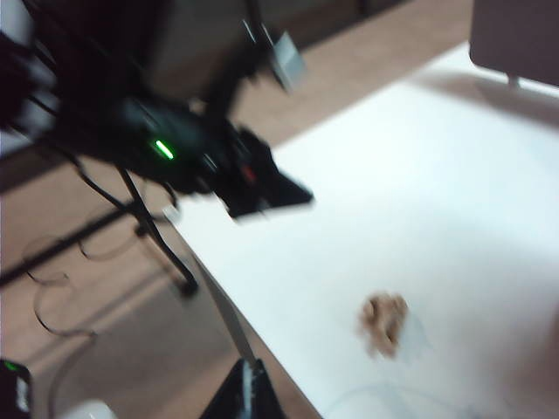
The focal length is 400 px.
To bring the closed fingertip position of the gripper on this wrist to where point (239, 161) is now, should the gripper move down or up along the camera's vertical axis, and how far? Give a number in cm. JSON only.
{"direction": "up", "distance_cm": 7.0}

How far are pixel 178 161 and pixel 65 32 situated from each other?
0.096 m

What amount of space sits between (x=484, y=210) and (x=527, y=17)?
15.72 inches

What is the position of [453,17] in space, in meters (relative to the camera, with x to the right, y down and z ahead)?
(1.311, -1.483, 3.092)

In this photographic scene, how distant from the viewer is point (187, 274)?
5.039 ft

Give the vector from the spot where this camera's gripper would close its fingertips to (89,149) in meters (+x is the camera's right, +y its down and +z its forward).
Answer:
(-0.113, -0.074, 0.154)

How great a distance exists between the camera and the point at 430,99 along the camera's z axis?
809mm

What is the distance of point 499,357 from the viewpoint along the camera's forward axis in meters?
0.407

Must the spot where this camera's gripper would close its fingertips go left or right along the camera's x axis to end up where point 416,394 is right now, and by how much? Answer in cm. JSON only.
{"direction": "right", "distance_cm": 14.0}

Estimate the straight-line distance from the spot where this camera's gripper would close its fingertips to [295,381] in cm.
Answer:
36.6

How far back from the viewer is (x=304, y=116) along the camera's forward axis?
2404mm

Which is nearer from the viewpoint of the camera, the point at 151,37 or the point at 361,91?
the point at 151,37

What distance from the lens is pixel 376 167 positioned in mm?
678

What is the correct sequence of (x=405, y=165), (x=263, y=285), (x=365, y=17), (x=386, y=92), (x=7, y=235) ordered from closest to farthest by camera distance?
(x=263, y=285)
(x=405, y=165)
(x=386, y=92)
(x=7, y=235)
(x=365, y=17)

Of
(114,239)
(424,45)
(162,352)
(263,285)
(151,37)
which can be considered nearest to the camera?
(151,37)

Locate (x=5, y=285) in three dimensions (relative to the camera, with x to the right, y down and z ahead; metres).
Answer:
(-1.057, 0.295, 1.509)

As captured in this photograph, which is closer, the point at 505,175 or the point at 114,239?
the point at 505,175

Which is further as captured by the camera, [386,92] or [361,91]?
[361,91]

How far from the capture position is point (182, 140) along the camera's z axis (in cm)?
26.7

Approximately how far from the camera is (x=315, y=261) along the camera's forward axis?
54.9cm

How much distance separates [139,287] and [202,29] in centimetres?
179.8

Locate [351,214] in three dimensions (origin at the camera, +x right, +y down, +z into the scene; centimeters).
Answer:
(10.2, 0.9, 60.5)

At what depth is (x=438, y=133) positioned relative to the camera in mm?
714

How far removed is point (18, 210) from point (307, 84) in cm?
193.9

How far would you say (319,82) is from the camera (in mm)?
2715

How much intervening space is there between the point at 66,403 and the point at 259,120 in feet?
5.807

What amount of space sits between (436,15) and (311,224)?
322.9cm
